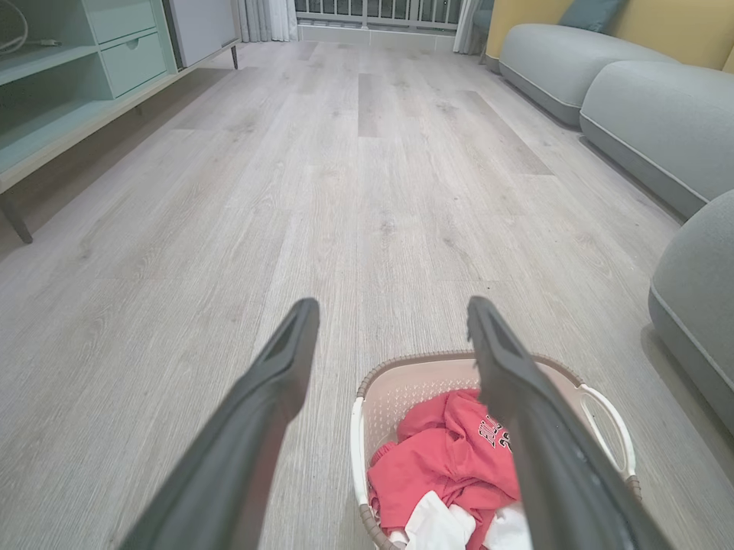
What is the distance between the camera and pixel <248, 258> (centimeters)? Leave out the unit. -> 92.0
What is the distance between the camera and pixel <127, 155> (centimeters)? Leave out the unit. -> 136.4
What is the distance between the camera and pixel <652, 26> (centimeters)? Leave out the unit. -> 185.2
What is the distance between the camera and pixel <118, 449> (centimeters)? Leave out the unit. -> 57.3
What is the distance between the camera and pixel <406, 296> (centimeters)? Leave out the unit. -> 82.1
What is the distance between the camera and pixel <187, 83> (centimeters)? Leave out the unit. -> 215.3
